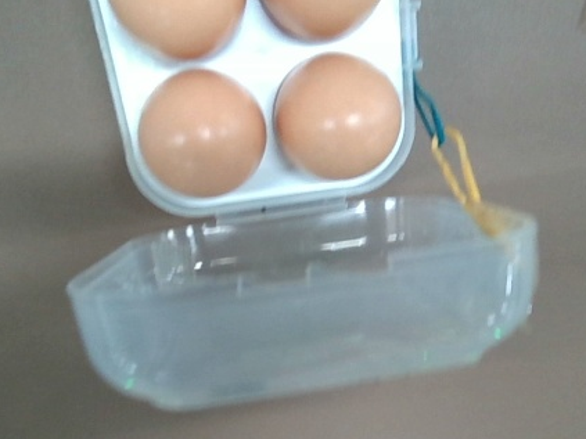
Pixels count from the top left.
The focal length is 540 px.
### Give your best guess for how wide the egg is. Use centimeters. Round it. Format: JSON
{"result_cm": 4}

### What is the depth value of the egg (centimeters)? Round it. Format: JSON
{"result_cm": 17}

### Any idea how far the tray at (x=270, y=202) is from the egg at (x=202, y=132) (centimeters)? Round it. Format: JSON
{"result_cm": 4}

